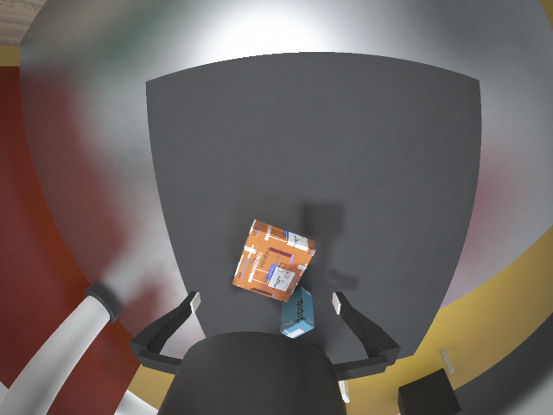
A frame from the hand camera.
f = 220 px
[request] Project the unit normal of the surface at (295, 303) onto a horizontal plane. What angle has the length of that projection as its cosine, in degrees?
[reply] 0
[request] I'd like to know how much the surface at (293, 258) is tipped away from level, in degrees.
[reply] 0
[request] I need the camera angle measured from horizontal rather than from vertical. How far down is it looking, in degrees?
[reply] 70
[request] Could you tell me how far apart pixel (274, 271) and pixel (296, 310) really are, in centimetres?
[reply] 5.5
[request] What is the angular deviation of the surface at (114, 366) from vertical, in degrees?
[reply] 0
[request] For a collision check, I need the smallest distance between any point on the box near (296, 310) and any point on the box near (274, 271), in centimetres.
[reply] 0.6
